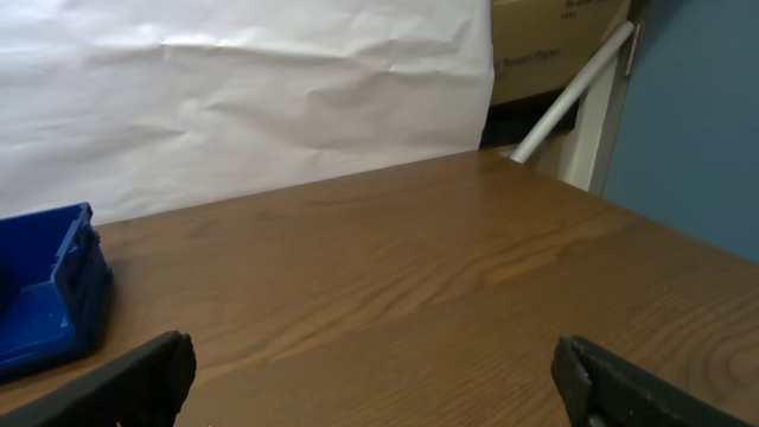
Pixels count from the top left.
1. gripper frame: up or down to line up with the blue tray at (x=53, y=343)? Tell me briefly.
It's down.
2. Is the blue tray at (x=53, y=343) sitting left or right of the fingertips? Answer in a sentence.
With respect to the fingers, the blue tray at (x=53, y=343) is located on the left.
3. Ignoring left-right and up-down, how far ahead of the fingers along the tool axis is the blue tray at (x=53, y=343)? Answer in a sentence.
For the fingertips to be even with the blue tray at (x=53, y=343), the arm must advance 0.141 meters.
